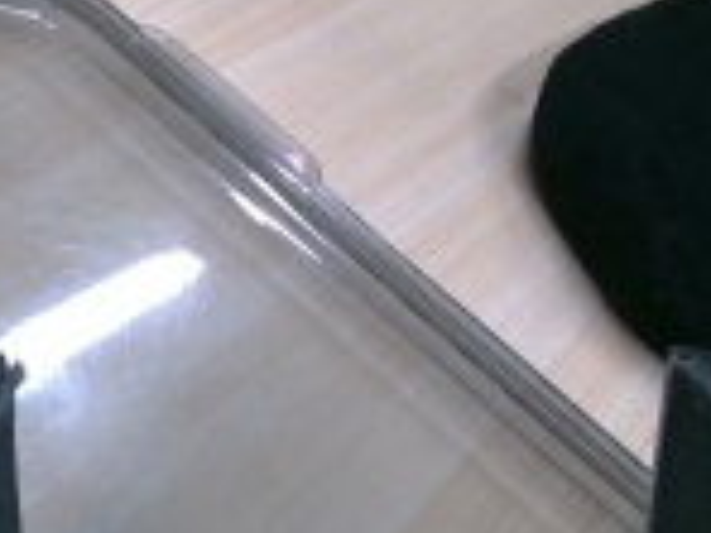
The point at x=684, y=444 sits 0.099 meters from the camera.
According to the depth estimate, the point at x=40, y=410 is 0.142 meters from the camera.
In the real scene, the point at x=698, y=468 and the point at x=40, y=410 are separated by 0.088 meters, point to point.
